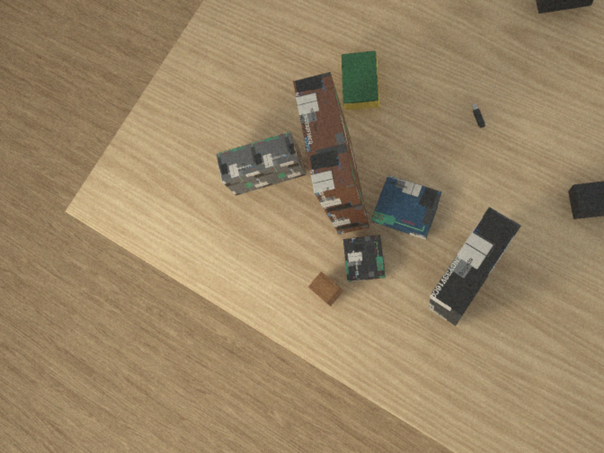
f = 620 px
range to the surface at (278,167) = 1.18 metres
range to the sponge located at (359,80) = 1.24 metres
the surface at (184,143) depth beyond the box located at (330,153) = 0.37 metres
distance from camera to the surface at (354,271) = 1.16 metres
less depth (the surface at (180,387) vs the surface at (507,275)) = The surface at (507,275)
